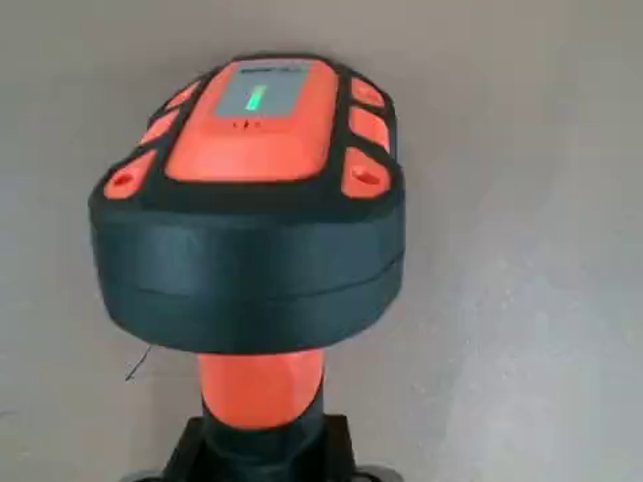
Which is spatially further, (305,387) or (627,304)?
(627,304)

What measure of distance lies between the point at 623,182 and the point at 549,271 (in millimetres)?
39

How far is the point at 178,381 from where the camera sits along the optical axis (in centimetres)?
19.4

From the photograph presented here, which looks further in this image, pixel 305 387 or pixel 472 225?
pixel 472 225

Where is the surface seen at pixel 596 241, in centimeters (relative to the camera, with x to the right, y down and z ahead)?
(9.8, 0.0, 18.9)

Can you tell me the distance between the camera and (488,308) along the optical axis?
19.2cm

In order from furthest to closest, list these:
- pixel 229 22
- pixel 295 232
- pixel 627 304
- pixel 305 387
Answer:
pixel 627 304
pixel 229 22
pixel 305 387
pixel 295 232

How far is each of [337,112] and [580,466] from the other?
17.5 cm

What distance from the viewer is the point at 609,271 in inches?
7.54

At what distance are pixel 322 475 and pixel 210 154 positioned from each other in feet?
0.268

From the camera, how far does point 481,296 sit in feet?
0.628

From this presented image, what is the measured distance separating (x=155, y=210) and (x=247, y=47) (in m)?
0.103

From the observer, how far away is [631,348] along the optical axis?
197 millimetres

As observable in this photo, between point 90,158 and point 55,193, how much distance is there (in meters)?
0.018

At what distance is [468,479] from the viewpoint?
20.5cm

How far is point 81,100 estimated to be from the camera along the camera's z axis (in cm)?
17.4

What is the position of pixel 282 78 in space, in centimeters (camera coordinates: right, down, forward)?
(-1.0, -4.2, 13.5)

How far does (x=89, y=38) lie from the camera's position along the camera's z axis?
0.170 metres

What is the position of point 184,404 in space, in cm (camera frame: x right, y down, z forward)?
(-5.3, 6.3, 19.5)

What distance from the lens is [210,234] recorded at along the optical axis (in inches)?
3.41

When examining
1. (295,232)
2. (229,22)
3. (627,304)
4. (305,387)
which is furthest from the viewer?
(627,304)

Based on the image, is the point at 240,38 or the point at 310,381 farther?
the point at 240,38

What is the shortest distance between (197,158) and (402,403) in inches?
5.33
